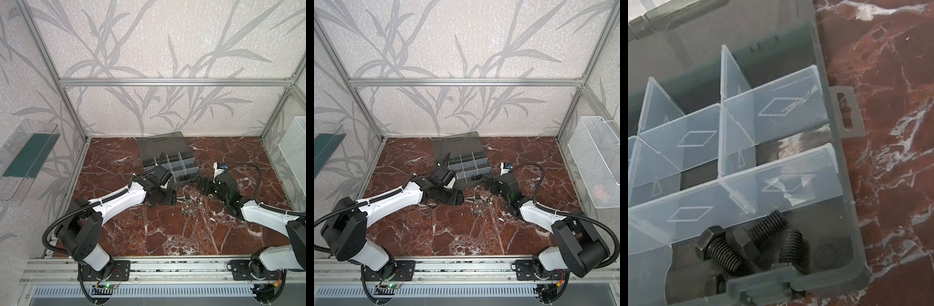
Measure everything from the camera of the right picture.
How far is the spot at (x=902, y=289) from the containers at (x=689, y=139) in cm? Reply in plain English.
Around 18.7 cm, point to point.

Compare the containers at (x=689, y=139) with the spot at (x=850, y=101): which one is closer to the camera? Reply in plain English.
The spot at (x=850, y=101) is the nearer one.

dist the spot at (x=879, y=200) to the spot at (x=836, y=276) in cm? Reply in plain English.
My estimate is 7.7 cm.

